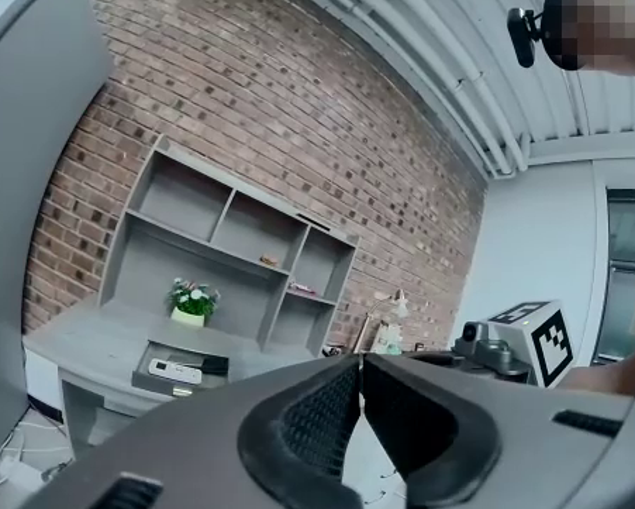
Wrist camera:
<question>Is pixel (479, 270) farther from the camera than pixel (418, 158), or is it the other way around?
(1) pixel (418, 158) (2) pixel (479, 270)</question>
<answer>2</answer>
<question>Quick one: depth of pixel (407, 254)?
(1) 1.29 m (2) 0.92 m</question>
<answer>1</answer>
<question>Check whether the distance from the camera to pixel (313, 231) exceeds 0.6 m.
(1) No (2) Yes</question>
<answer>2</answer>
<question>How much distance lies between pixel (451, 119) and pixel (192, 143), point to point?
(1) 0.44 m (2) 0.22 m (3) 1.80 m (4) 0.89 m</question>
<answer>3</answer>
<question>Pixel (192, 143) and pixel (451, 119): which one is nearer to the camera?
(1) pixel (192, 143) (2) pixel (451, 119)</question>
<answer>1</answer>
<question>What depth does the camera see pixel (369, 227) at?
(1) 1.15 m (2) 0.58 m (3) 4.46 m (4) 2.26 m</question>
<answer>1</answer>
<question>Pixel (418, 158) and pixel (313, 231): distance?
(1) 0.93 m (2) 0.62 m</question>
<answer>1</answer>
